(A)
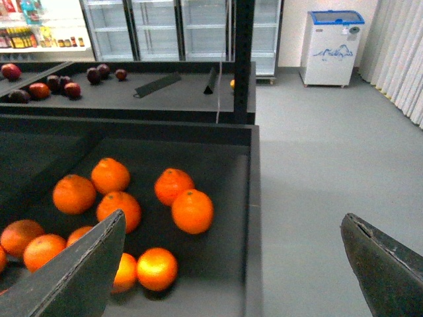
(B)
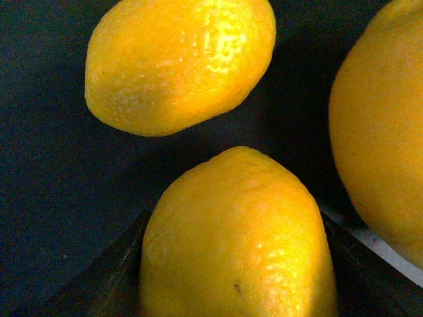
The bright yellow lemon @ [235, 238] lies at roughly 6.5cm from the camera.
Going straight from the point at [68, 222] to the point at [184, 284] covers 10.6cm.
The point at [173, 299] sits 6.6cm from the camera.
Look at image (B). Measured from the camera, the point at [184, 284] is 6.5cm away.
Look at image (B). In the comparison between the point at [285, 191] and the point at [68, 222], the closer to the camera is the point at [285, 191].
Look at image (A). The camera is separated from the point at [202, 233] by 58.2cm.
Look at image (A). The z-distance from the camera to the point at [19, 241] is 51.6cm.
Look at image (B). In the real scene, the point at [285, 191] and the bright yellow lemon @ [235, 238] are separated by 2.1cm, point to point.
